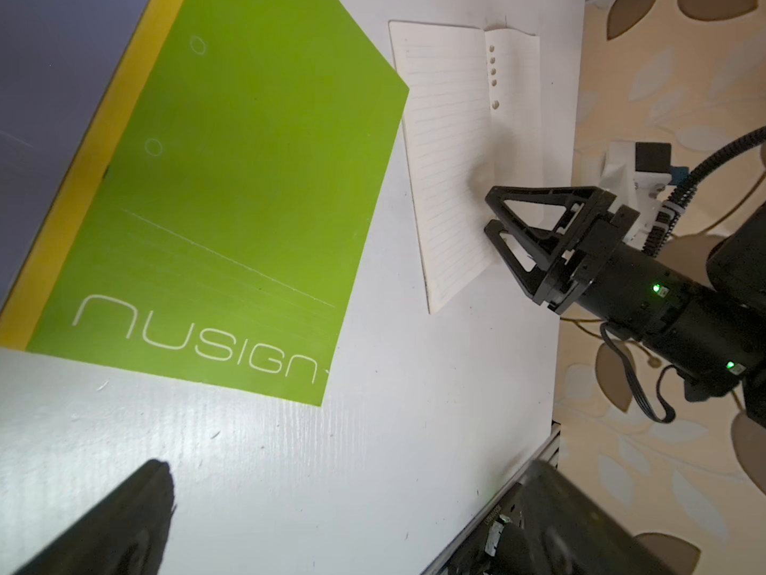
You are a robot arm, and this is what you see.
The gripper backs away from the green cover seen at 208,273 by moving to the right.
For the lined page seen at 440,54 to get to the green cover seen at 208,273, it must be dragged across the image to the left.
Pushing the lined page to the green cover seen at 208,273 moves it, in depth from the camera, closer
Along the image's vertical axis, the lined page is displaced from the green cover seen at 208,273 in this direction: up.
